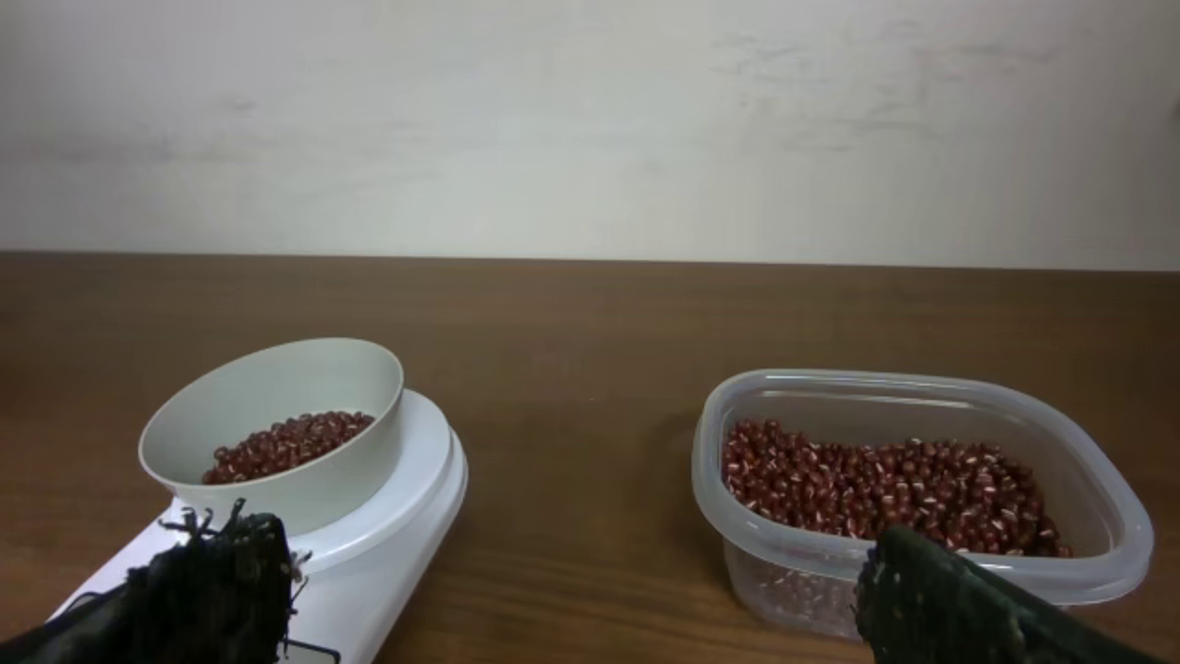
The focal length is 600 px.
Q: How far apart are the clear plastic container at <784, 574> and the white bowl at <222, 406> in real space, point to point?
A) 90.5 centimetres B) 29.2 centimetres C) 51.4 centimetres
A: B)
